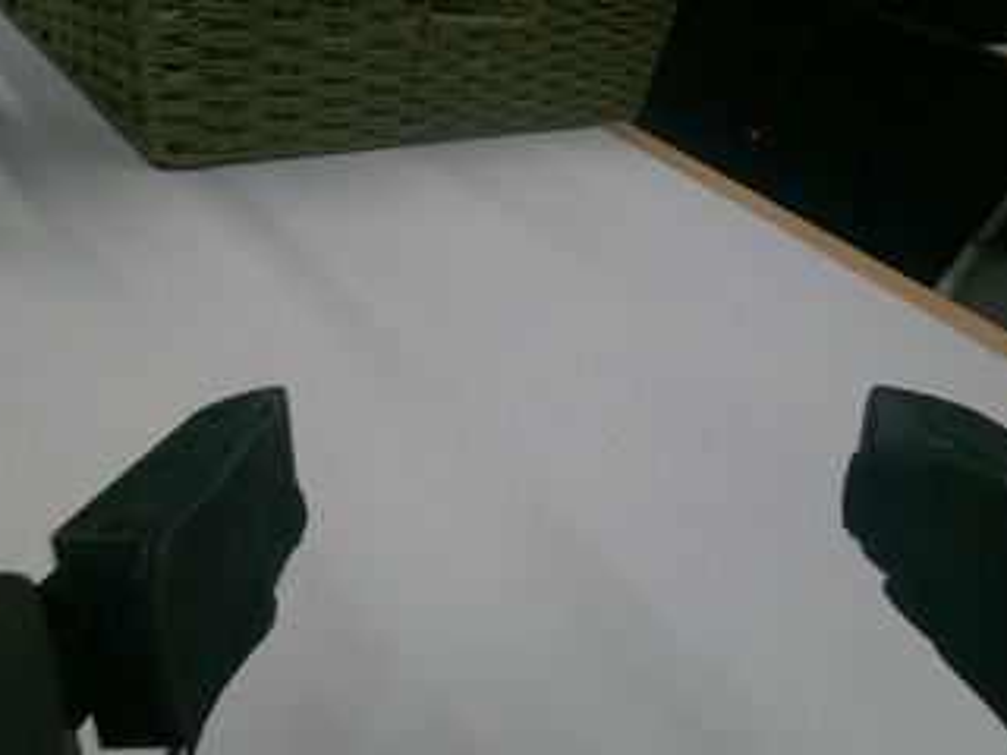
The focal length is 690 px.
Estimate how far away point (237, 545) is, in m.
0.077
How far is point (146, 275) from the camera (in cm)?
25.9
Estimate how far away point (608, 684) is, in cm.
17.3
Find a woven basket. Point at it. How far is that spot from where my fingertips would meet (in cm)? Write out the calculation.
Where the fingertips would meet: at (565, 416), depth ≈ 11.2 cm
Woven basket: at (221, 80), depth ≈ 31.3 cm
Ahead = object depth − fingertip depth = 31.3 − 11.2 = 20.1 cm
Right of the fingertips ≈ -14.2 cm
Down from the fingertips ≈ -14.3 cm
Straight-line distance = √(ahead² + right² + down²) = √(20.1² + (-14.2)² + (-14.3)²) = 28.5 cm
